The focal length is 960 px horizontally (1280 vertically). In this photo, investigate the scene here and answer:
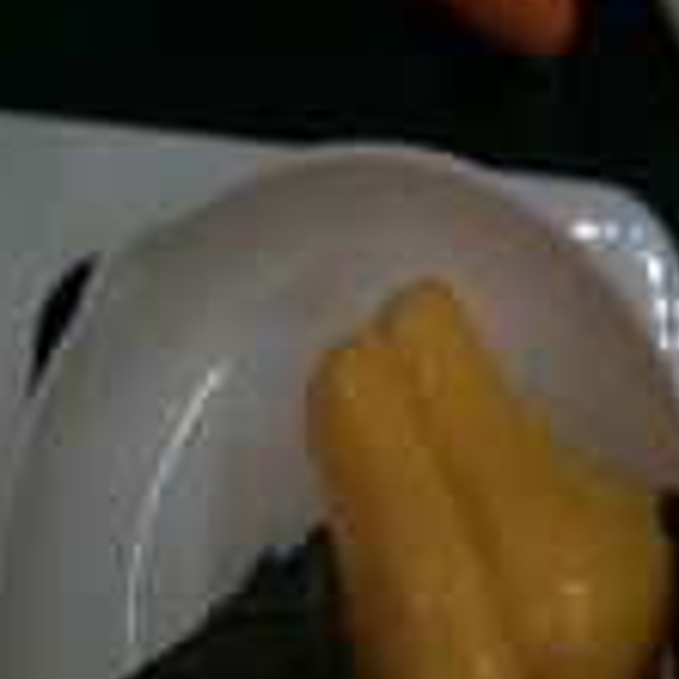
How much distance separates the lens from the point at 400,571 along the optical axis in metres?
0.120

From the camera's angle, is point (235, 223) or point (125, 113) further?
point (125, 113)

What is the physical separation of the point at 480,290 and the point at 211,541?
5.7 centimetres

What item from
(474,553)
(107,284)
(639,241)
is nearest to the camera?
(474,553)

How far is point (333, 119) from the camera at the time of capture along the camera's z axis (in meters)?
0.222

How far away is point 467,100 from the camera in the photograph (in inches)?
8.90

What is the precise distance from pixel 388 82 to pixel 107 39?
0.062 metres

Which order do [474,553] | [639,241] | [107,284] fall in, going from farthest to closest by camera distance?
[639,241] > [107,284] > [474,553]

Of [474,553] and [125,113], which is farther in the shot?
[125,113]

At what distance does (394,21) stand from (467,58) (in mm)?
18

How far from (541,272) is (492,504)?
5.0cm

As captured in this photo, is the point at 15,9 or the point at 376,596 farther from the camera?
the point at 15,9

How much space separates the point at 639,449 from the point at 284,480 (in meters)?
0.061

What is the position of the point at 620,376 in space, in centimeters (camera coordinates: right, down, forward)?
(4.7, 0.5, 15.7)

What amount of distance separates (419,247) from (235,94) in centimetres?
7.1

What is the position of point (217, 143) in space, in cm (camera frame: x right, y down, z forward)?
(-2.5, -3.1, 21.3)

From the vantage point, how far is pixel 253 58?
22.5cm

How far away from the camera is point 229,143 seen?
213 mm

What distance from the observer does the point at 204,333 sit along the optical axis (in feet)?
0.559

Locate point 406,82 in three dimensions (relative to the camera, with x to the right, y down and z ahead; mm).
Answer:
(16, -44, 226)

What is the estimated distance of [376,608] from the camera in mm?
120

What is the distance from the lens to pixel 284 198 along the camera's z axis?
0.536 feet

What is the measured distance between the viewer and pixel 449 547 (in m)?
0.121
